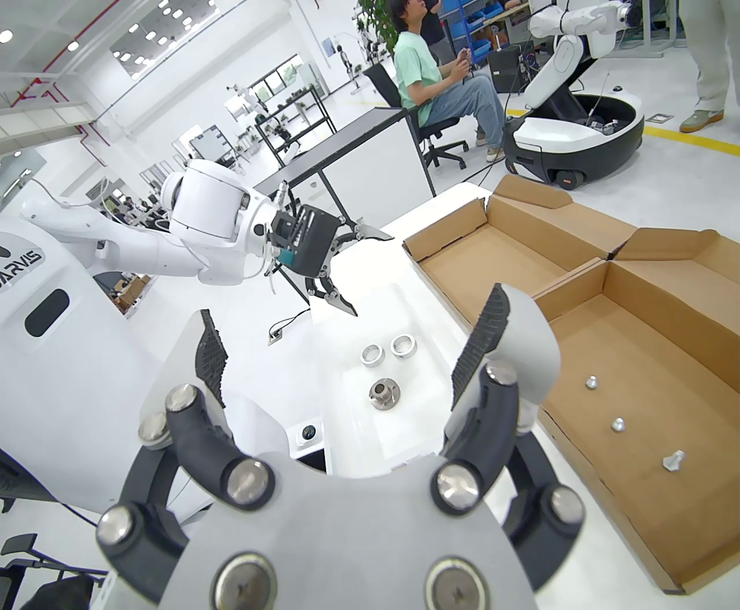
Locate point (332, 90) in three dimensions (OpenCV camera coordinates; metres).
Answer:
(-0.422, -3.786, 5.051)

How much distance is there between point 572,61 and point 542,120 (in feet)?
1.182

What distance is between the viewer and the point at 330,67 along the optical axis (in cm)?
480.7

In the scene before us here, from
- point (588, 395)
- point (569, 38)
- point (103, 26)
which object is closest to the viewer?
point (588, 395)

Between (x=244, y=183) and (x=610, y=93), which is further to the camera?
(x=610, y=93)

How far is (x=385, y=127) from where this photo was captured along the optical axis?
0.956 m

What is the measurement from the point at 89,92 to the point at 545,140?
702.0 cm

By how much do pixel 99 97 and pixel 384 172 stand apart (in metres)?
6.572

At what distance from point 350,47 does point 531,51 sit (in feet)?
10.501

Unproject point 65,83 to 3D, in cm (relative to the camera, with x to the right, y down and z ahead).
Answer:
(-497.9, -366.6, 434.3)

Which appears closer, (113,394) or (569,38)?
(113,394)

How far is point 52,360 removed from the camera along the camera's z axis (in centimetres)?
28.9

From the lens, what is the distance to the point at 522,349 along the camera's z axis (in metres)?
0.080

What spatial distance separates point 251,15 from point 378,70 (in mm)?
4016

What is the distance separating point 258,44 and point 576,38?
538.4cm

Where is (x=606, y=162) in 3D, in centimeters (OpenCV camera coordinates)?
(137.5, -71.9, 139.5)

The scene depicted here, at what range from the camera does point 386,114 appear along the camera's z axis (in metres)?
0.990

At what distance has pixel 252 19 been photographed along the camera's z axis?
440.1 centimetres

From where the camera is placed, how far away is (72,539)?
1499 mm

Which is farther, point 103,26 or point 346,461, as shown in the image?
point 103,26

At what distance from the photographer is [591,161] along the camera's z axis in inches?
55.25

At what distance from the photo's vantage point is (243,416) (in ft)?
1.641

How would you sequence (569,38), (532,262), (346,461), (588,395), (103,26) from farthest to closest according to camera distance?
(103,26) → (569,38) → (532,262) → (346,461) → (588,395)
